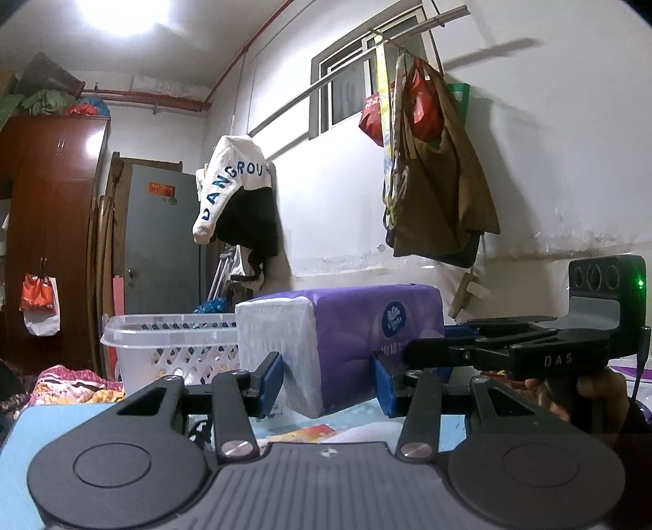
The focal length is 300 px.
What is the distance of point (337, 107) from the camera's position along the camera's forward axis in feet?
4.474

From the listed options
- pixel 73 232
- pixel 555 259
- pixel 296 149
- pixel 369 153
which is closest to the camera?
pixel 555 259

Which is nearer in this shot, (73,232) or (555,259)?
(555,259)

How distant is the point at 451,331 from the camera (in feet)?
0.784

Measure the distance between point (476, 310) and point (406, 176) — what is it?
426 millimetres

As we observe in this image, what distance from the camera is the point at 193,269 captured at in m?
2.680

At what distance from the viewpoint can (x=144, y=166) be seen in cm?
228.1

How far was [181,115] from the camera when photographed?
265.4 centimetres

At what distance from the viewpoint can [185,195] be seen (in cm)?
257.9

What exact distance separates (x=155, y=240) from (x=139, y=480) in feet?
9.322

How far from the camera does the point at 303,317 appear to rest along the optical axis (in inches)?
5.77

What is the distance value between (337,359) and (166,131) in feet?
11.175

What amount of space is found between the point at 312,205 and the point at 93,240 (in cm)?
198.1

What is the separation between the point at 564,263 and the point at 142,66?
11.903 feet

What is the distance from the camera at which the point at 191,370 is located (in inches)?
10.79

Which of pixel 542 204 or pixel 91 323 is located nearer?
pixel 542 204

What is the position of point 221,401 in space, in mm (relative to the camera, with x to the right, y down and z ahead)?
(-31, 34, 83)

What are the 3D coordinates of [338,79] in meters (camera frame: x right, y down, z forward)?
(0.069, -1.132, 1.350)

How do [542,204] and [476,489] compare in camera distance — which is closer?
[476,489]

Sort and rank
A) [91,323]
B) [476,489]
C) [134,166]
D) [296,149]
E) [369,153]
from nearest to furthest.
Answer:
[476,489]
[369,153]
[296,149]
[91,323]
[134,166]

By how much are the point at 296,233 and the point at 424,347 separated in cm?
134.9

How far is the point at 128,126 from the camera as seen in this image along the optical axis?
2295mm

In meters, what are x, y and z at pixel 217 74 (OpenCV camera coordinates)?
(-1.118, -2.225, 2.411)
